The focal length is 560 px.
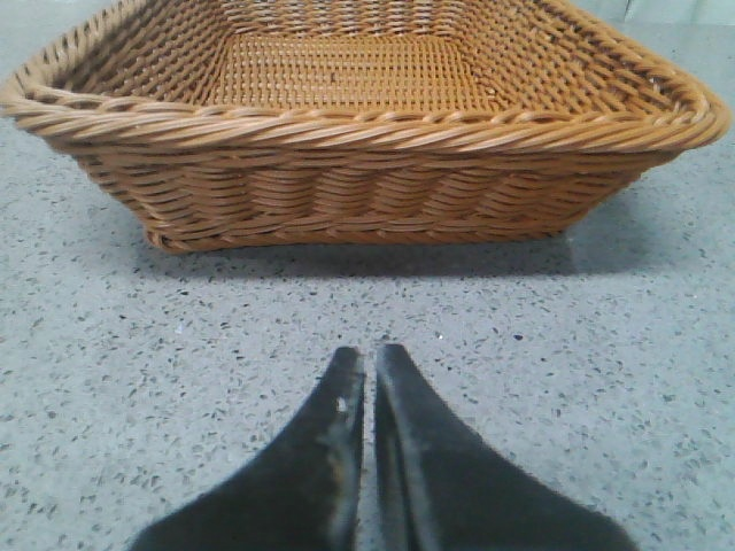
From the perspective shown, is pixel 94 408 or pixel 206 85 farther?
pixel 206 85

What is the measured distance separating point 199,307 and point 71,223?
7.9 cm

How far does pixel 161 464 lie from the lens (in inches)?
5.78

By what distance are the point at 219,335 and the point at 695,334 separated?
6.37 inches

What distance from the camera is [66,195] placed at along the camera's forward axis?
0.250m

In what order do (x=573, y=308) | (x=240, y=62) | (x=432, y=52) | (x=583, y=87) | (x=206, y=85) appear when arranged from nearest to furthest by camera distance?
(x=573, y=308) < (x=583, y=87) < (x=206, y=85) < (x=240, y=62) < (x=432, y=52)

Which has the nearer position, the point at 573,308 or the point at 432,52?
the point at 573,308

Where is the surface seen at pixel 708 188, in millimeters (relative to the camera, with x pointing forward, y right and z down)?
(288, 171, -32)

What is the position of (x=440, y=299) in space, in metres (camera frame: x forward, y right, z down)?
(0.206, 0.026, 0.017)

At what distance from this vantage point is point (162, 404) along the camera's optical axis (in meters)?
0.162

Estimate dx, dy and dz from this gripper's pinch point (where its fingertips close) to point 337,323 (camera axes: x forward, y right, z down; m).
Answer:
(0.076, -0.010, -0.009)

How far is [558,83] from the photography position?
284 mm

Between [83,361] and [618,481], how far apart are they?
0.513 ft

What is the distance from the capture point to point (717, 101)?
0.648 feet

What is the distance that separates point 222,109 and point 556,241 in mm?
147

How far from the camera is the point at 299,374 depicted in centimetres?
17.3

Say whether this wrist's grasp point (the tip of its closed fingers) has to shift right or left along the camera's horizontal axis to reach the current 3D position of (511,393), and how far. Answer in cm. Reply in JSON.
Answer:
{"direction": "right", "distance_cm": 4.4}

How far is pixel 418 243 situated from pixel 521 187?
0.164ft

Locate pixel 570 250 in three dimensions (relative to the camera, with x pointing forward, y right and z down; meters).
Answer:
(0.235, 0.084, -0.001)

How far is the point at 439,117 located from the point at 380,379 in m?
0.101

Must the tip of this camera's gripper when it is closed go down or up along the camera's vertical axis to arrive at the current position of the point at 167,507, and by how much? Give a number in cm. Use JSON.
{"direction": "down", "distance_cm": 2.8}

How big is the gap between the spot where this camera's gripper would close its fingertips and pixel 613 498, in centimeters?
7.5

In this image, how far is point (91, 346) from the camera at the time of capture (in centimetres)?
17.9

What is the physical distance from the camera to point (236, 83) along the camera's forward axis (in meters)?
0.346

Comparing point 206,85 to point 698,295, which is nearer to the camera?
point 698,295

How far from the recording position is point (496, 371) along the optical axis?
17.8 centimetres

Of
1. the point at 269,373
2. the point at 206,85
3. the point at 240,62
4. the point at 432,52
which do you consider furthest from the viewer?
the point at 432,52
